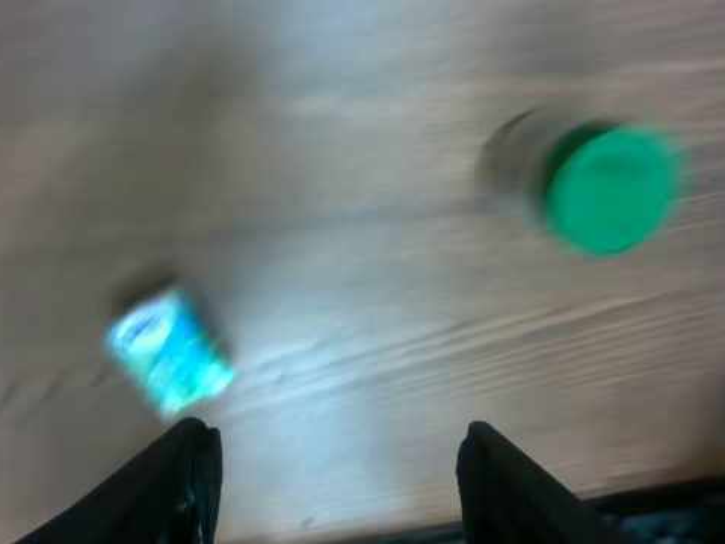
Question: Need to align with the green lid at (x=612, y=188): what's my horizontal and vertical correction? Give it in cm.
Answer: right 13.8 cm / up 0.5 cm

Question: What is the forward (approach-axis) distance from the jaw tips to the green lid at (x=612, y=188)? Give it in cm.
Answer: 16.1 cm

